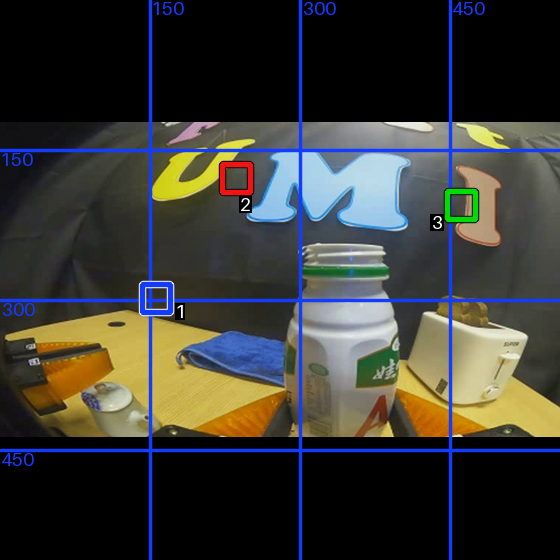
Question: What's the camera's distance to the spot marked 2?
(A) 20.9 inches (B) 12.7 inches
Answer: (A)

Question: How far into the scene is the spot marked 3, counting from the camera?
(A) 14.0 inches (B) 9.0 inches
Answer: (A)

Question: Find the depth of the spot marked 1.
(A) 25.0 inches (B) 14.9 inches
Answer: (A)

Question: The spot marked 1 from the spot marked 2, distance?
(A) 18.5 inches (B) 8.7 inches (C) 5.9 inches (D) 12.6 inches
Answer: (A)

